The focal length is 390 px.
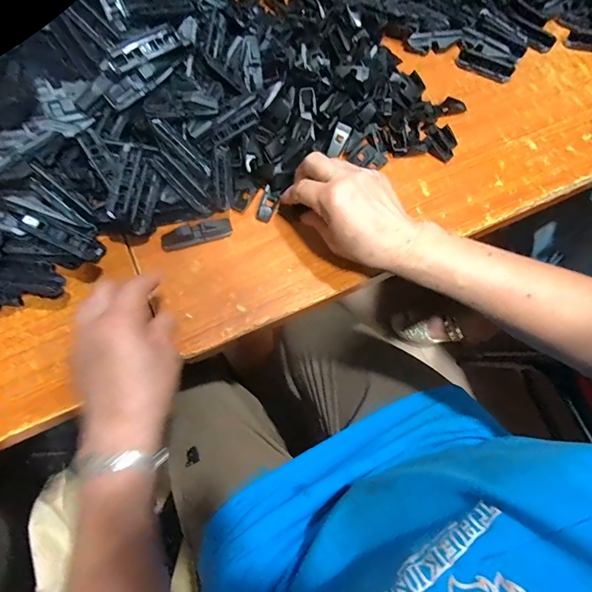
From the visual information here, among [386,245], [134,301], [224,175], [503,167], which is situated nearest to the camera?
[134,301]

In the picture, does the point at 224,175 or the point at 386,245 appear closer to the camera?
the point at 386,245

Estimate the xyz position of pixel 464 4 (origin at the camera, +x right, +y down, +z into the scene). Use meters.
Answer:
(0.234, -0.404, 0.540)

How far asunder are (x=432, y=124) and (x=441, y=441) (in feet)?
1.246

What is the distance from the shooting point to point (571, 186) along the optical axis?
18.38 inches

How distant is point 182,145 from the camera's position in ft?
1.339

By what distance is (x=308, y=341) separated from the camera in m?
0.626

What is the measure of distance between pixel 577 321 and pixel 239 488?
37.1 cm

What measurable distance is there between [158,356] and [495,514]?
245 mm

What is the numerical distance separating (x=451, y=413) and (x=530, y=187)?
0.288m

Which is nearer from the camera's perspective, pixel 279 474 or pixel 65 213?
pixel 65 213

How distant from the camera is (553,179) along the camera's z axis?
470 millimetres

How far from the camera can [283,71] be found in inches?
18.54

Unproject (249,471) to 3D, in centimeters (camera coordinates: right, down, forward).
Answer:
(-5.4, 20.4, 45.3)

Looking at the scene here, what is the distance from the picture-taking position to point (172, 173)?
15.89 inches

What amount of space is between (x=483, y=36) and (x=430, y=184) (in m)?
0.245

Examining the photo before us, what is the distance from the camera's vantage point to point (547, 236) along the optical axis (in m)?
0.572

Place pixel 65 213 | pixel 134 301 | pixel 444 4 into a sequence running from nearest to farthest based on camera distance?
pixel 134 301
pixel 65 213
pixel 444 4

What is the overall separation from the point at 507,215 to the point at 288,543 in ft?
1.413

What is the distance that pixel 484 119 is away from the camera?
19.48 inches

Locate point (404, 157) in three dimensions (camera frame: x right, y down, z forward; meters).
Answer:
(0.131, -0.167, 0.469)

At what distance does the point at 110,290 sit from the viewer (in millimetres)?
304

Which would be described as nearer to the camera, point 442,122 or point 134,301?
point 134,301
